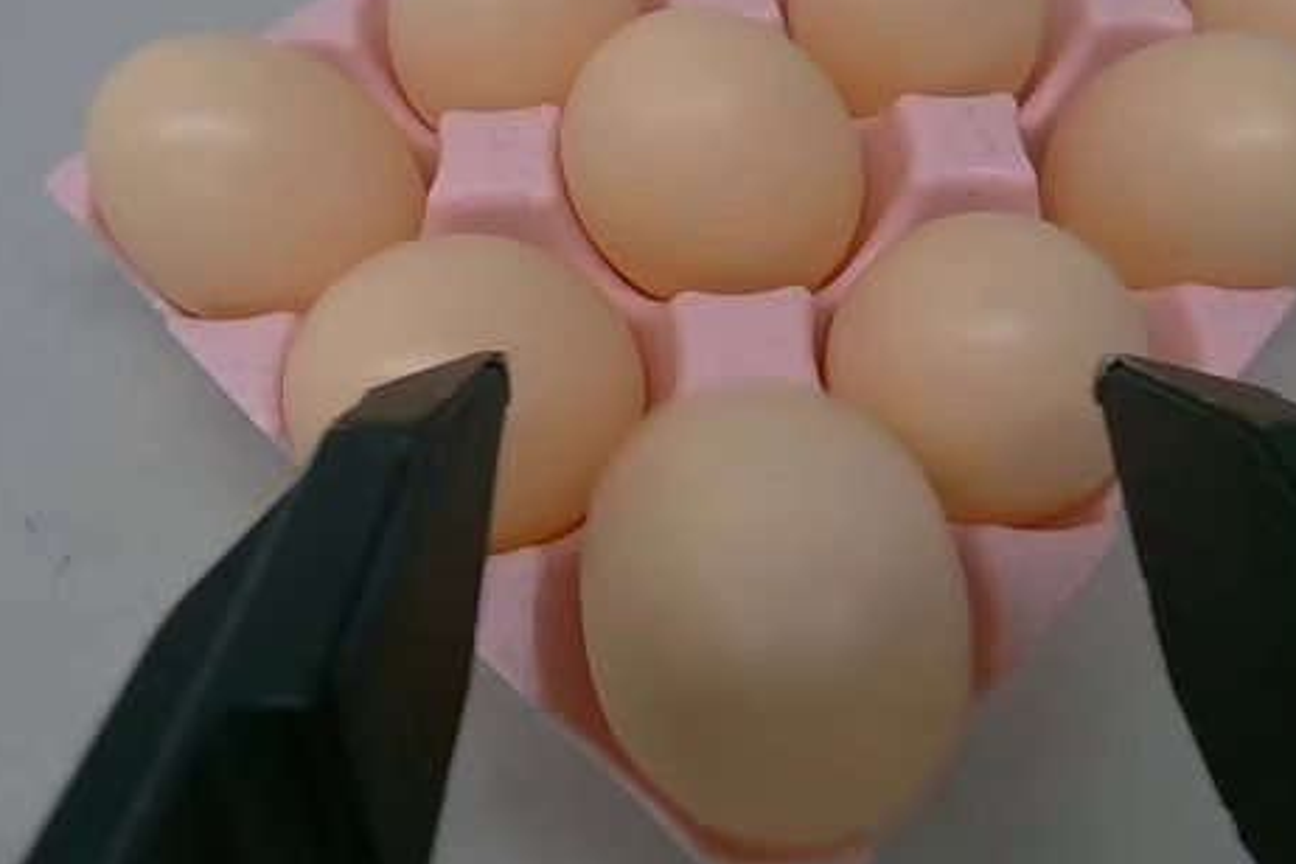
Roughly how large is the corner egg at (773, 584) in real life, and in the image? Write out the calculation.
Physical span ≈ 4.6 cm
Edge pixels: (760, 381), (792, 857)
Apparent span = √((792 − 760)² + (857 − 381)²) = 477 px
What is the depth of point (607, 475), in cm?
11.3
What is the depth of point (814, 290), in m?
0.146
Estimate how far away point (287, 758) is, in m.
0.062
